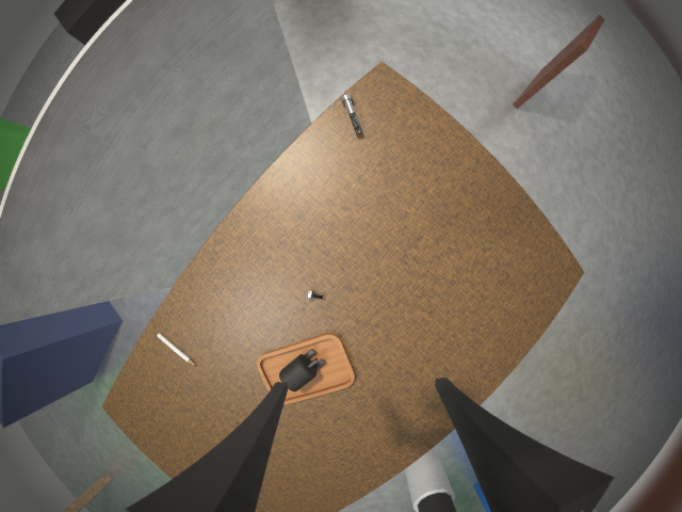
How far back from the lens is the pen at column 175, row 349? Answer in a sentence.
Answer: From where the picture was taken, the pen at column 175, row 349 is about 43.3 centimeters away.
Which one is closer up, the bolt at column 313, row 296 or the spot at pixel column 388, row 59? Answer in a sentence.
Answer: Of the bolt at column 313, row 296 and the spot at pixel column 388, row 59, the shallower in depth is the bolt at column 313, row 296.
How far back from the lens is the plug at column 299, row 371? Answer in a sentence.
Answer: The plug at column 299, row 371 lies at roughly 38.7 centimeters from the camera.
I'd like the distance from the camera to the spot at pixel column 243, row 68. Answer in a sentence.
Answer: Seen from the camera, the spot at pixel column 243, row 68 lies at a depth of 57.7 centimeters.
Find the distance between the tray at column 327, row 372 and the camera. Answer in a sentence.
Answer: The distance from the camera to the tray at column 327, row 372 is 42.9 centimeters.
